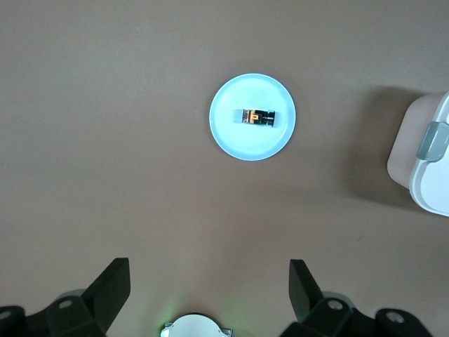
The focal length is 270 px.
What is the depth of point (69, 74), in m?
0.594
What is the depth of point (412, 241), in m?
0.654
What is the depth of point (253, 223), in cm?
65.9
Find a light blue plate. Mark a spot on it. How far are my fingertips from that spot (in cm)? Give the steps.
Where the fingertips would meet: at (209, 274), depth ≈ 16.4 cm
Light blue plate: at (248, 142), depth ≈ 60.9 cm
Forward = object depth - fingertip depth = 60.9 - 16.4 = 44.5 cm
Right of the fingertips ≈ 5.9 cm
Down from the fingertips ≈ -12.8 cm
Total distance = √(forward² + right² + down²) = √(44.5² + 5.9² + (-12.8)²) = 46.7 cm
